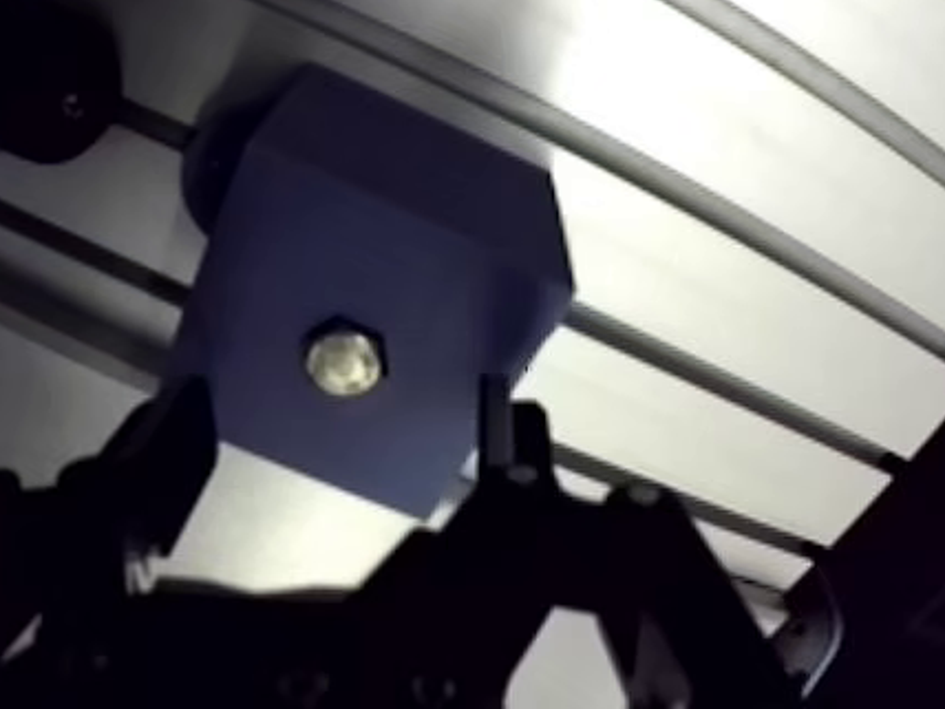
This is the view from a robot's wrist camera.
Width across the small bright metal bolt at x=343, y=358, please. 1.7cm
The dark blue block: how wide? 7.3cm
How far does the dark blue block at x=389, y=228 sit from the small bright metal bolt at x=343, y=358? 3.1cm
